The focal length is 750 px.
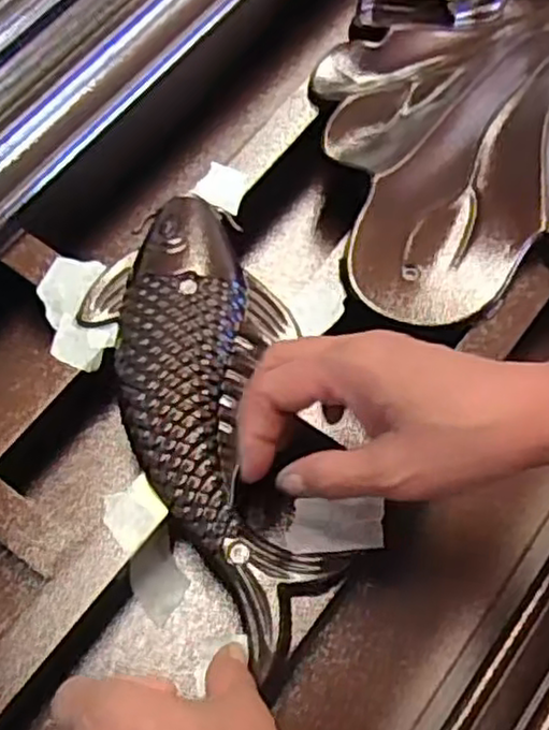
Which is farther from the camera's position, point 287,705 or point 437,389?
point 287,705

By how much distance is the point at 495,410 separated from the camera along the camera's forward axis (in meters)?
0.30

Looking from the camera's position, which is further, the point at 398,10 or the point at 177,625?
the point at 398,10

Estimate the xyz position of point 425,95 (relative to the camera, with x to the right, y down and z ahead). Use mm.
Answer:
(95, -170, 503)

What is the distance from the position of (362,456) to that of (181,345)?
5.27 inches

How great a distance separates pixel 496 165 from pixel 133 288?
23.0cm

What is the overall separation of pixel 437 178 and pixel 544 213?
0.212 ft

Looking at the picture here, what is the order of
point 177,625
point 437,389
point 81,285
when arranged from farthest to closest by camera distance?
point 81,285 > point 177,625 > point 437,389

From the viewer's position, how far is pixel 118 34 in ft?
1.63

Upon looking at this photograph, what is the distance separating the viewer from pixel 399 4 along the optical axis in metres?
0.54

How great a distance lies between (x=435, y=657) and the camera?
1.304ft

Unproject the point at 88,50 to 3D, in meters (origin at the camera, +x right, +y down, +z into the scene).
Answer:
(-0.119, -0.199, 0.490)

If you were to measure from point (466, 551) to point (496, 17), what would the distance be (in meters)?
0.35

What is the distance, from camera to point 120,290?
0.44m

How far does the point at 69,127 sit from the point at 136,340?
0.16 meters

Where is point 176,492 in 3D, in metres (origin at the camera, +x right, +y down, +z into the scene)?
(-0.050, 0.065, 0.376)

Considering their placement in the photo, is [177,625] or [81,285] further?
[81,285]

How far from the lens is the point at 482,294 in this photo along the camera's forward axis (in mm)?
435

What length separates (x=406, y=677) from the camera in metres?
0.39

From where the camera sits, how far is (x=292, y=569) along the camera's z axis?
1.190 ft

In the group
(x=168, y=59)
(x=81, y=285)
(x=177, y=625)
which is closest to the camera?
(x=177, y=625)

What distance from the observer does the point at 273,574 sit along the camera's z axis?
360mm

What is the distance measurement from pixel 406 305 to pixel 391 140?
0.11 m
